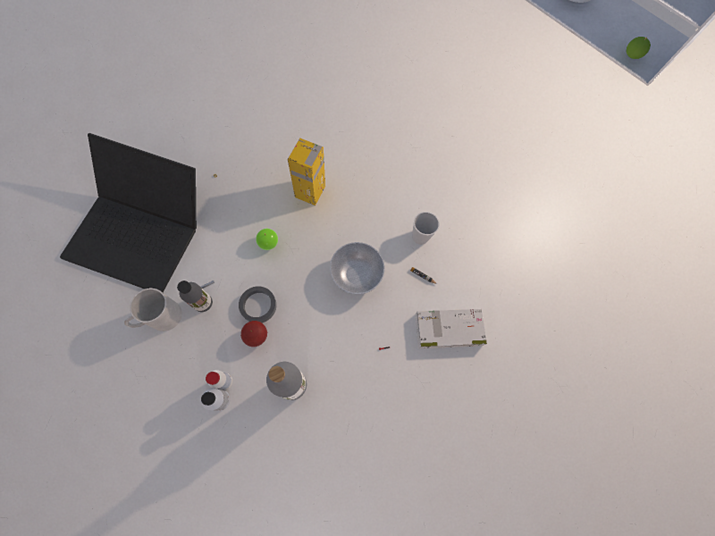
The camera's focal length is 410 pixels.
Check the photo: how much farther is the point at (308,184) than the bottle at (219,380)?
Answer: 0.177 meters
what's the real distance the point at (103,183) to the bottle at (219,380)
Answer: 0.692 meters
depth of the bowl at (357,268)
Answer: 1.203 meters
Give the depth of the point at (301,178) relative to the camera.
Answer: 1.148 meters
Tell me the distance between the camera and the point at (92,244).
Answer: 1.184 meters
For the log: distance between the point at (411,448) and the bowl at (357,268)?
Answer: 0.501 meters
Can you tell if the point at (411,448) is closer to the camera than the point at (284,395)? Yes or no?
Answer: No
